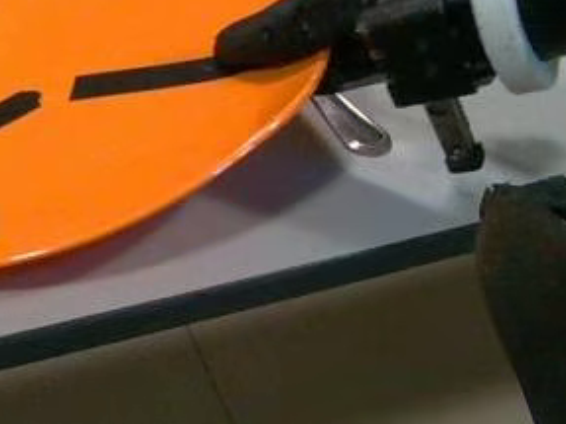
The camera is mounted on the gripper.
### What's the range from the camera to the spot at (x=350, y=192) in meters? A rough figure will do.
0.31 metres

### How far is the spot at (x=547, y=353) from me, looking through this camera in meters? A rough figure will do.
0.09 metres

### Estimate depth: the spot at (x=36, y=188). (in meters) A rough figure will do.
0.28 metres

### Depth of the spot at (x=180, y=212) from the viewer in meters? A rough figure will do.
0.29 metres

### Is the camera more than 0.2 metres away from the spot at (x=202, y=314)? (Y/N)
Y

### In this picture, how far from the camera is the spot at (x=395, y=243) in meters? A rough figure will do.
0.29 metres

### What's the distance to the spot at (x=14, y=70) from the camera position in meters? A rough figure will do.
0.34 metres

